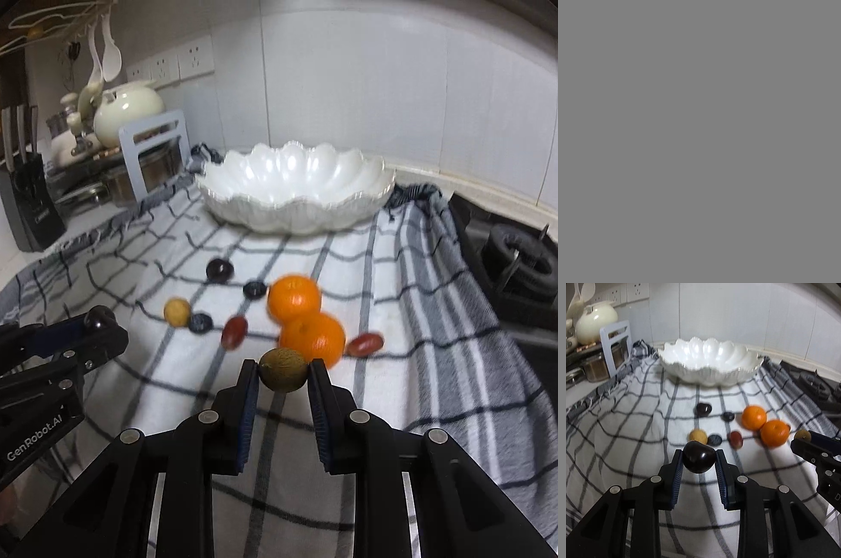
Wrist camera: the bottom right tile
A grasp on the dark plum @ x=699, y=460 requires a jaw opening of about 1.1in.
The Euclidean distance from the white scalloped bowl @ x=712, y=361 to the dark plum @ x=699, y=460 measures 15.3in.
